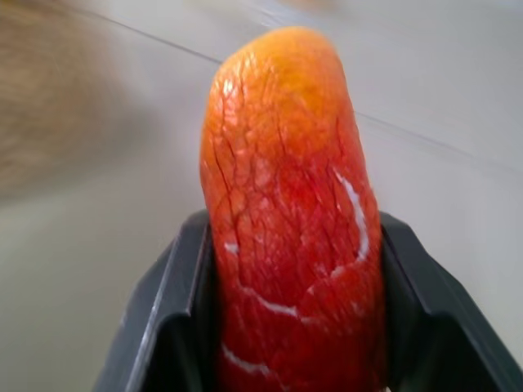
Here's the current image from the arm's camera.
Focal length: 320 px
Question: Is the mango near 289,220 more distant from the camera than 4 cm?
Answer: yes

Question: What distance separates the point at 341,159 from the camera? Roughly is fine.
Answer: 7 cm

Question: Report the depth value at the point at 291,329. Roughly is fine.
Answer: 6 cm

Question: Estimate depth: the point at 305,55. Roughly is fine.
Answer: 8 cm

